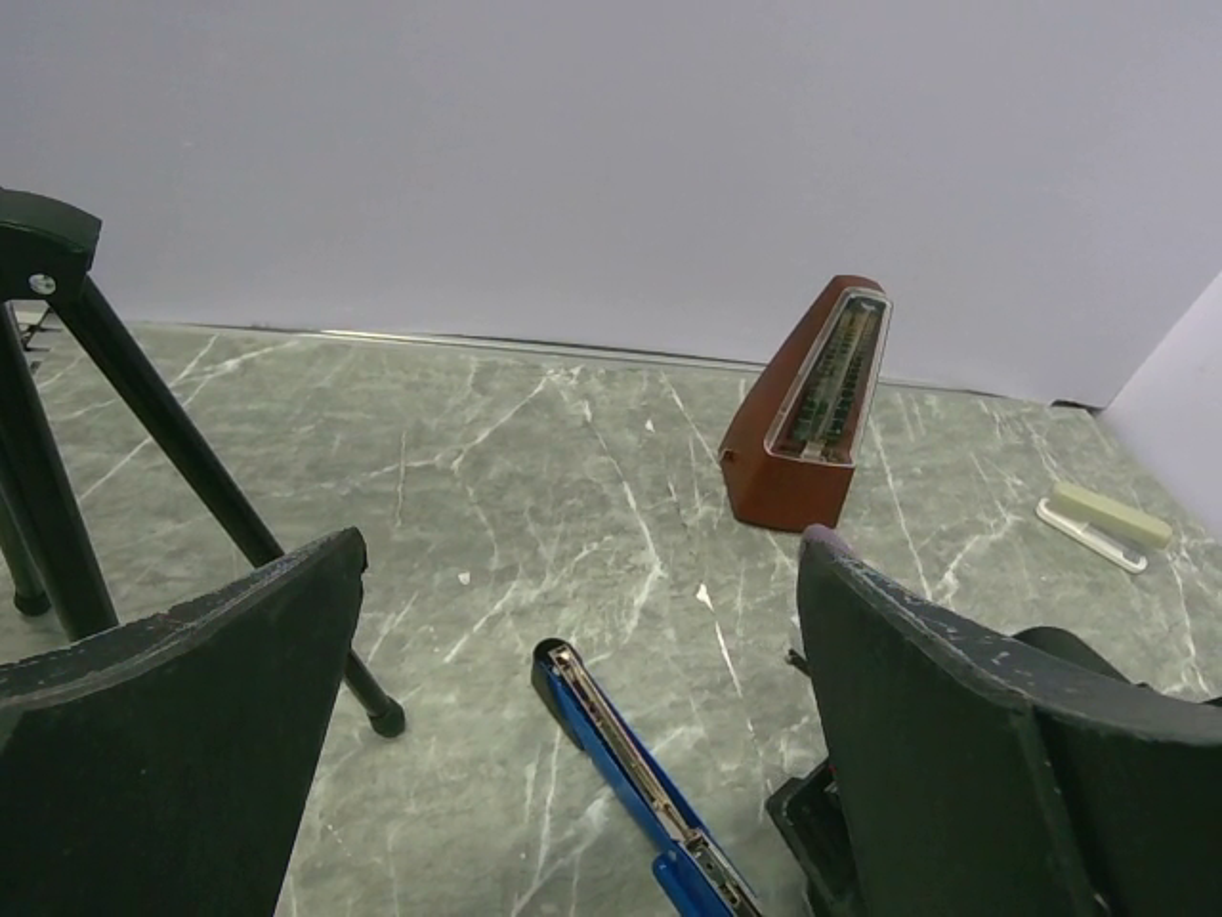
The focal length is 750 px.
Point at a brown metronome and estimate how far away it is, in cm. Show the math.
Location: (795, 430)
Edge pixels: (768, 526), (836, 277)
Span in pixels = √((836 - 768)² + (526 - 277)²) = 258 px
Real span ≈ 20.6 cm
Distance = focal length × real span / span in pixels = 750 × 20.6 / 258 = 59.9 cm
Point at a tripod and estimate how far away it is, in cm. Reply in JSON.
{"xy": [48, 237], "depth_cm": 19.6}
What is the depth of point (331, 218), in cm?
65.8
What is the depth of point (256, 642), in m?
0.106
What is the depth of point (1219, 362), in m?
0.823
